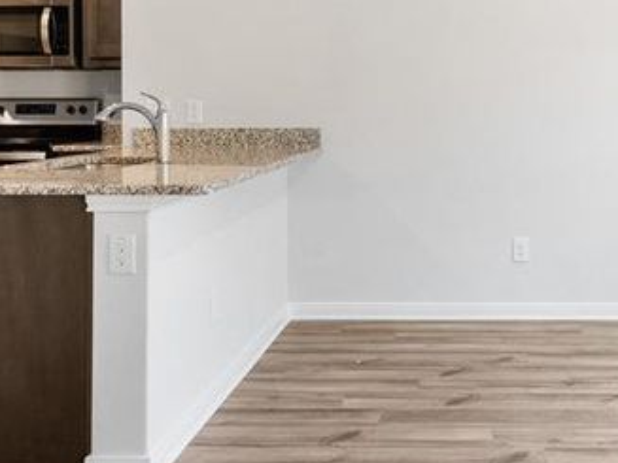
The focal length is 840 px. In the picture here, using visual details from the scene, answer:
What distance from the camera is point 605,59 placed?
4207mm

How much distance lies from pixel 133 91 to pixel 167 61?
0.79ft

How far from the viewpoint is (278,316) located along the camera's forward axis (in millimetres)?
4526

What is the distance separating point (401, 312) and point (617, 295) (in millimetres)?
1159

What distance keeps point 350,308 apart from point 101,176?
1.97 meters

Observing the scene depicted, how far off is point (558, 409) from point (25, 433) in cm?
182

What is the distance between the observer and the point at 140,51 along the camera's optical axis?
15.3 feet

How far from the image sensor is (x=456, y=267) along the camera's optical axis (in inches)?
179

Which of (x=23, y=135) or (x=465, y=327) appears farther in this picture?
(x=23, y=135)

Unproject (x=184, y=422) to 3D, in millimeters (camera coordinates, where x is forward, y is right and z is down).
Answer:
(3097, -394, 626)

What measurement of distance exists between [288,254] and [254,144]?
617mm

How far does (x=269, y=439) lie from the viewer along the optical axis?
122 inches

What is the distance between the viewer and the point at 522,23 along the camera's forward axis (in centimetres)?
427

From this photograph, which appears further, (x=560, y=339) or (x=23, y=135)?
(x=23, y=135)

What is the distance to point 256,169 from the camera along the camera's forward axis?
126 inches

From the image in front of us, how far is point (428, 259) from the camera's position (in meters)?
4.57

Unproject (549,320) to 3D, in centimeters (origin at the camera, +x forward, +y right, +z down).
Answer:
(446, 129, 47)

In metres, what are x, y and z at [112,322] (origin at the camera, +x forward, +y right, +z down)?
(2.78, -0.57, 0.26)

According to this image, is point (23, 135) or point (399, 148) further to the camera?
point (23, 135)

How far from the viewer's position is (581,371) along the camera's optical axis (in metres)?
3.61

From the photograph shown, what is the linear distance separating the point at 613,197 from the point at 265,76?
6.48 ft
